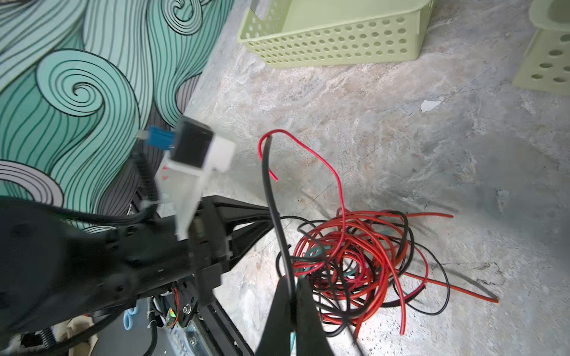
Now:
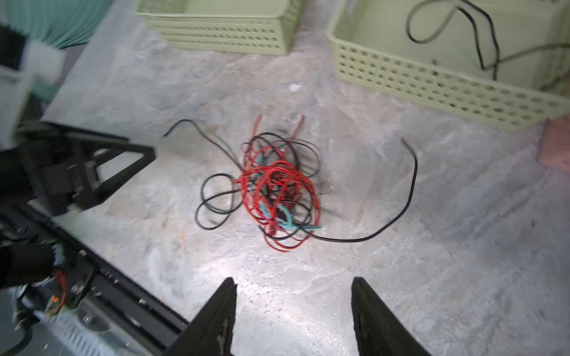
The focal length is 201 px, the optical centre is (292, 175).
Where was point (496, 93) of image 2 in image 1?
out of view
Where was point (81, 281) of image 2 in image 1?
[190, 303]
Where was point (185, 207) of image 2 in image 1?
[279, 251]
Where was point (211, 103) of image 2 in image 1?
[310, 129]
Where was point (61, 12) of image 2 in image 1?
[185, 51]
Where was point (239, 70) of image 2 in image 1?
[345, 87]
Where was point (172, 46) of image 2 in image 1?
[270, 67]
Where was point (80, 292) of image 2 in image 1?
[189, 314]
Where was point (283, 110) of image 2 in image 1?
[409, 140]
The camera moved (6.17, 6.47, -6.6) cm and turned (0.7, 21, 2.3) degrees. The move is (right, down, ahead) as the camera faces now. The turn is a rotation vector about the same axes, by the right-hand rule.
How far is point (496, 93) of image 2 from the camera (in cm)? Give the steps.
Match in image 1: out of view, so can't triangulate
Depth: about 22.9 cm
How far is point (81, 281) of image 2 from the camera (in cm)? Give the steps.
Match in image 1: (190, 303)
Lens distortion: small, but non-square pixels can throw off triangulation
Depth: about 34.1 cm
